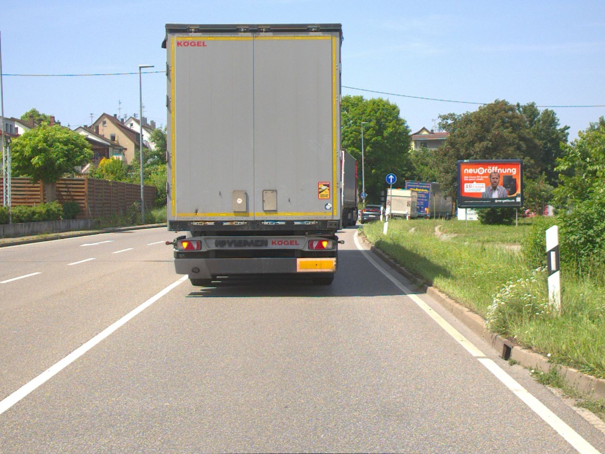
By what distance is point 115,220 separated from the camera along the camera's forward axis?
56776 mm

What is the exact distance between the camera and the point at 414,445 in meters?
8.01

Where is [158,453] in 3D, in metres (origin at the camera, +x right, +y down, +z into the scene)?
(-0.86, 1.35, 7.78)

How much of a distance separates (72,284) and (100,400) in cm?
1228

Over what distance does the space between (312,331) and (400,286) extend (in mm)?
6818

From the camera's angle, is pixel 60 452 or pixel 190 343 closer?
pixel 60 452

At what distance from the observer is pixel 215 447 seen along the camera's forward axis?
7980 millimetres

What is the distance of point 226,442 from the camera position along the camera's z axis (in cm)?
812

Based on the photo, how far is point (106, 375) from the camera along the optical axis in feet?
36.0

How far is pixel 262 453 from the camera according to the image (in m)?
7.71

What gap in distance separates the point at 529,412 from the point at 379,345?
13.7 feet

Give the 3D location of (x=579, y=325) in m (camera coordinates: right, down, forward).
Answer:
(2.57, 0.90, 11.98)

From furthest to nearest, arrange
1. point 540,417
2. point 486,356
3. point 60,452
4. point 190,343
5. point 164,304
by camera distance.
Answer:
1. point 164,304
2. point 190,343
3. point 486,356
4. point 540,417
5. point 60,452

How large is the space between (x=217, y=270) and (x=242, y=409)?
9.29 meters

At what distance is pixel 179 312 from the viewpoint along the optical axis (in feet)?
54.4

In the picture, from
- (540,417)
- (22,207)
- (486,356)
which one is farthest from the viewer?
(22,207)

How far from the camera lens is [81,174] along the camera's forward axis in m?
57.1

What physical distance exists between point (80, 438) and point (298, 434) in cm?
141

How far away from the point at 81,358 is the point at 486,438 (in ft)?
16.5

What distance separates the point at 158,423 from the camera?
28.6ft

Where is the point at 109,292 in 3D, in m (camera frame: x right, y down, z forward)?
(-2.98, 1.00, 19.94)

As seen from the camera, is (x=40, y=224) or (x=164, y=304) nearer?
(x=164, y=304)
